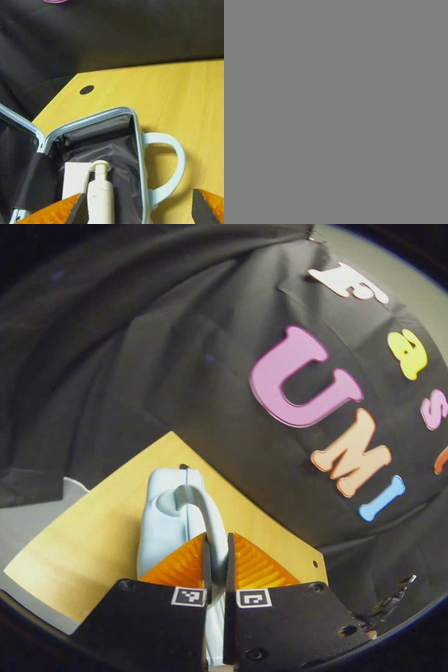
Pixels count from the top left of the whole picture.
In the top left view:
| larger camera distance the surface at 181,172 or the white tube at 73,180 | The white tube at 73,180 |
| the surface at 35,105 distance from lens | 44.0 inches |
| sensor-to-white pump bottle at 101,205 distance | 12.1 inches |
| deeper object, the surface at 64,2 vs the surface at 91,45 | The surface at 91,45 |
| nearest pick (the surface at 204,195, the surface at 138,125) | The surface at 204,195 |
| distance from camera to the surface at 28,208 | 12.2 inches |
